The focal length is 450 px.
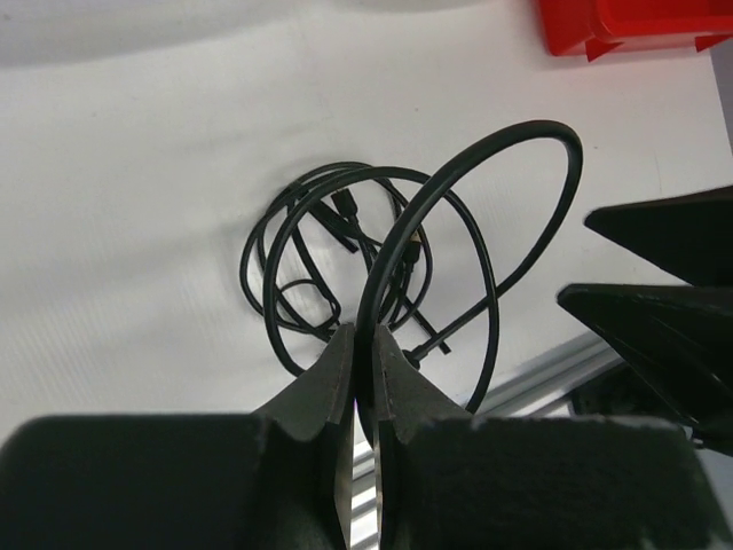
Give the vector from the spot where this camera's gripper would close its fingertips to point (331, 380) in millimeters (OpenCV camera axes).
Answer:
(-6, 4, -55)

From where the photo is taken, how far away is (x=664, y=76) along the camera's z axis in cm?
51.7

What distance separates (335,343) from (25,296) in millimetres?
284

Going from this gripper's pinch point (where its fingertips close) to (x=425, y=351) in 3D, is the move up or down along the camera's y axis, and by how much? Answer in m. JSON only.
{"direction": "down", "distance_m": 0.044}

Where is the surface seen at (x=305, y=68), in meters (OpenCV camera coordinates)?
(-0.053, -0.176, 0.368)

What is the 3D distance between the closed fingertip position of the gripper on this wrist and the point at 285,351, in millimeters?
210

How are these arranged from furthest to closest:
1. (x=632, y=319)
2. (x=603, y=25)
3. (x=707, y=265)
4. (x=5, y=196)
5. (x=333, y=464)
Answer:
1. (x=603, y=25)
2. (x=5, y=196)
3. (x=707, y=265)
4. (x=632, y=319)
5. (x=333, y=464)

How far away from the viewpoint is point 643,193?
50.2cm

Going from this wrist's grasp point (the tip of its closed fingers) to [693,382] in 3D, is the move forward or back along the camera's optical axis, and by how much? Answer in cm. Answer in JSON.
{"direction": "forward", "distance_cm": 4.3}

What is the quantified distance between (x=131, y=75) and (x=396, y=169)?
0.694 feet

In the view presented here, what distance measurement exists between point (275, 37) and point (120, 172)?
0.532ft

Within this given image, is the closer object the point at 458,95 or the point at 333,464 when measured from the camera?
the point at 333,464

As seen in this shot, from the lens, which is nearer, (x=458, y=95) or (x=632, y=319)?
(x=632, y=319)

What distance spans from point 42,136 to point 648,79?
59.5 centimetres

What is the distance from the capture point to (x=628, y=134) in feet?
1.625

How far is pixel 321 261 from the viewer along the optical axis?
372 mm

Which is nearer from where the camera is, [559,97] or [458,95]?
[458,95]

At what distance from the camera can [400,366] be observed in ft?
0.340

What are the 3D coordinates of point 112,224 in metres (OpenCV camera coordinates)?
(-0.183, -0.041, 0.318)

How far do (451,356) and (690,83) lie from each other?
17.72 inches

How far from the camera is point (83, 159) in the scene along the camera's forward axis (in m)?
0.312

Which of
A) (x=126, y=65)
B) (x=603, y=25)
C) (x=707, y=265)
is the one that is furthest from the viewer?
(x=603, y=25)

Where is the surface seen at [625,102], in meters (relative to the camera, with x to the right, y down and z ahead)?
(0.286, -0.200, 0.495)

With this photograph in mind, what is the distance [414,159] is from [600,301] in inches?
9.56

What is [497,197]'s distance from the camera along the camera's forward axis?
43.3 cm

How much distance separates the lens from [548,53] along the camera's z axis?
45.7 centimetres

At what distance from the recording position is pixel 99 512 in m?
0.030
